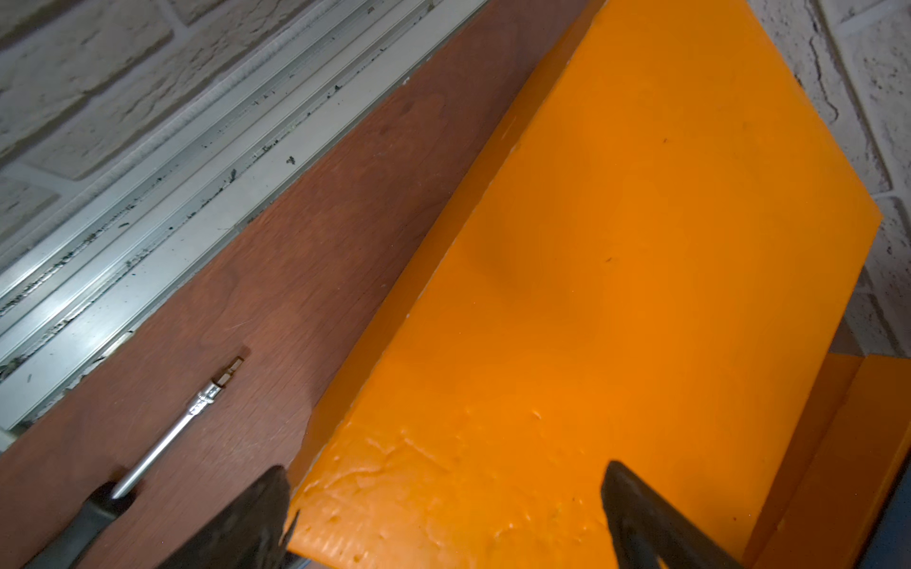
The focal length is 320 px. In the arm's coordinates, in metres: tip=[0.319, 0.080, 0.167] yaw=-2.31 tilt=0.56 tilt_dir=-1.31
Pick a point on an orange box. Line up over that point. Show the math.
Orange box: pixel (612, 311)
Spot straight below the gripper: (420, 425)
Gap right in the picture ~ 0.094 m
Gap up in the picture ~ 0.041 m
Picture right, in the arm's axes = (cos(yaw), sin(yaw)) = (cos(-2.31), sin(-2.31)) = (-0.674, -0.739)
Picture up, in the arm's axes = (-sin(yaw), cos(yaw)) = (0.739, -0.674)
Move = gap right * picture right + gap up * picture up = 0.094 * (-0.674, -0.739) + 0.041 * (0.739, -0.674) = (-0.033, -0.097) m
Goal = tip + move = (0.319, 0.080) + (-0.033, -0.097) = (0.286, -0.017) m
Length of the move = sqrt((-0.033)**2 + (-0.097)**2) = 0.102 m
Lined up to begin with (within 0.02 m)? 0.102 >= 0.02, so no
